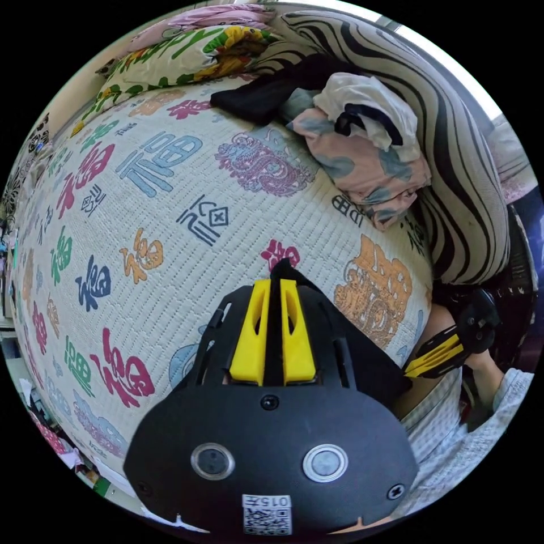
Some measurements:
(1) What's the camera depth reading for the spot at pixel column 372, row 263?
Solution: 7 inches.
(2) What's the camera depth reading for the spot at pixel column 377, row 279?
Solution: 7 inches.
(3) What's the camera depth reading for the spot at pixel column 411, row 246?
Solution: 8 inches.
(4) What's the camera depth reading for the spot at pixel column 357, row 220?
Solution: 7 inches.
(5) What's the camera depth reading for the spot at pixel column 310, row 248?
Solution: 6 inches.
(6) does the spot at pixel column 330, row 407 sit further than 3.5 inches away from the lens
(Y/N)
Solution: N.
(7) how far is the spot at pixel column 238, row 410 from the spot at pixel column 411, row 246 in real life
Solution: 12 inches.
